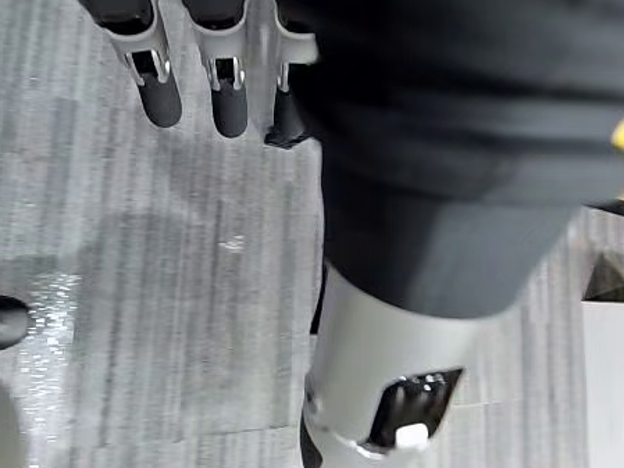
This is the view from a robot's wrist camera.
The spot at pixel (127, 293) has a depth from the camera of 54 cm.
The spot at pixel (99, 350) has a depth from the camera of 52 cm.
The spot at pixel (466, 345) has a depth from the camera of 10 cm.
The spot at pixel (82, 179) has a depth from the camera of 53 cm.
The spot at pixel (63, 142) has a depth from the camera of 53 cm.
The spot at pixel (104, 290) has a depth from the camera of 53 cm.
